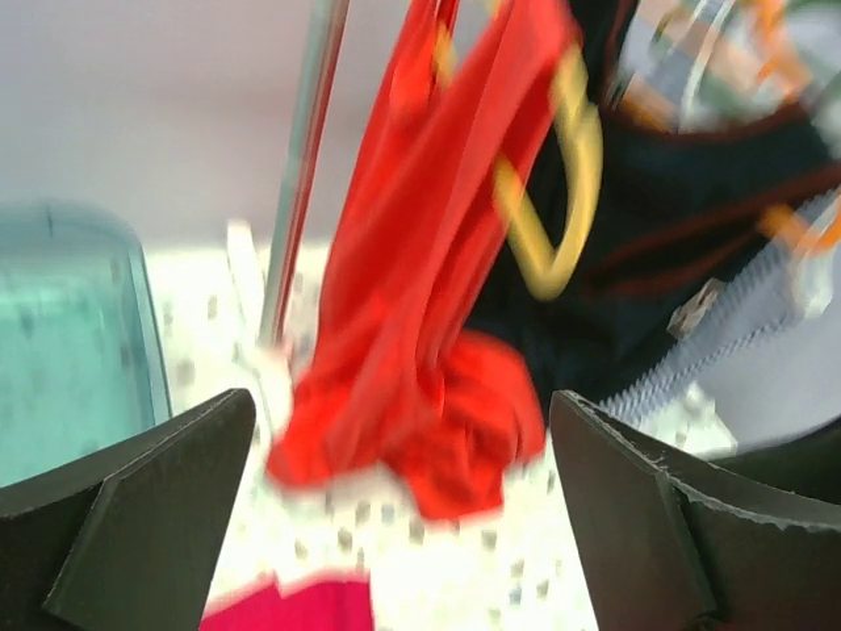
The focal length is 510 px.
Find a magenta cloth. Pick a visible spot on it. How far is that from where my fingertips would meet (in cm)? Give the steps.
Where the fingertips would meet: pixel (400, 404), depth: about 14.8 cm
Magenta cloth: pixel (329, 605), depth: about 42.2 cm
Ahead = object depth - fingertip depth = 42.2 - 14.8 = 27.4 cm
Right of the fingertips: about -7.5 cm
Down from the fingertips: about 21.3 cm
Straight-line distance = sqrt(ahead^2 + right^2 + down^2) = sqrt(27.4^2 + (-7.5)^2 + 21.3^2) = 35.5 cm
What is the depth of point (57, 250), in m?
0.527
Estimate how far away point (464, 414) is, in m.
0.502
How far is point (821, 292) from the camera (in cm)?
45.4
